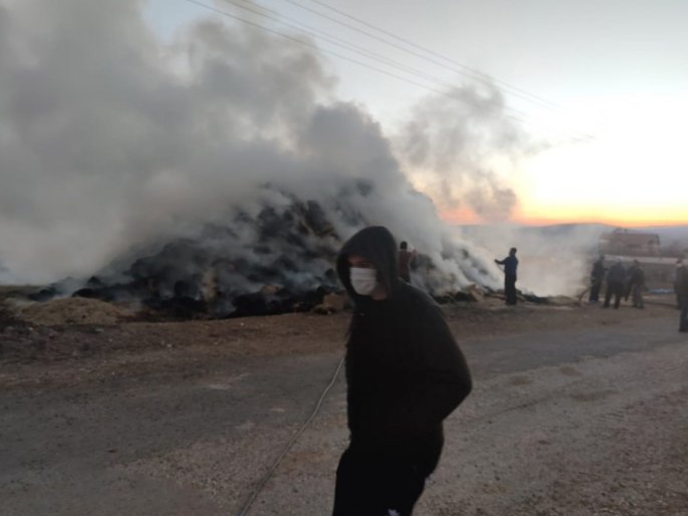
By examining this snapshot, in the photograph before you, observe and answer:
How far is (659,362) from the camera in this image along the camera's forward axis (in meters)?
7.97

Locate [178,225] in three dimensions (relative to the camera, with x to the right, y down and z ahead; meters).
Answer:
(-4.27, -0.85, 13.84)

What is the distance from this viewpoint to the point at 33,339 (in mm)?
7075

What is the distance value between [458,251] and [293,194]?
6.33 metres

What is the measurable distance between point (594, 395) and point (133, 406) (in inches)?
195

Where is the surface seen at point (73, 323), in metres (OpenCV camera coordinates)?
(-4.39, 1.05, 8.70)

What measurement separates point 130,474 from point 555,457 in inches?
126

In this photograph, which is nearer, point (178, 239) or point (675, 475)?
point (675, 475)

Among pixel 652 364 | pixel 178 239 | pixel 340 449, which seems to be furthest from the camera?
pixel 178 239

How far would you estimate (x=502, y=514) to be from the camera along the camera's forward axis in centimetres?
328

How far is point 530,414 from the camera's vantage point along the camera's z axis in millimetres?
5252

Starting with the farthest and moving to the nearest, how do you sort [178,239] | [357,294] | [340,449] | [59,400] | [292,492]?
[178,239] > [59,400] > [340,449] > [292,492] > [357,294]

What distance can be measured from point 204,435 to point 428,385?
3063mm

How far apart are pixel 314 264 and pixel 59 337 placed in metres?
6.95

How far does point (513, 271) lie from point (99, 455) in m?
12.1

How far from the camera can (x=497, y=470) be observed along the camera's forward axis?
3914 millimetres

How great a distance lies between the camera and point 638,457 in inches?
166

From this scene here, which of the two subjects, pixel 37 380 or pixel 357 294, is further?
pixel 37 380

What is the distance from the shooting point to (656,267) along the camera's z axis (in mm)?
32858

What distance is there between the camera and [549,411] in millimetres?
5368

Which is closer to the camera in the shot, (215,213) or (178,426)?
(178,426)

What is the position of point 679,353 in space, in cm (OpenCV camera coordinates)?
(561, 159, 875)

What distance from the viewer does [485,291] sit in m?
15.9
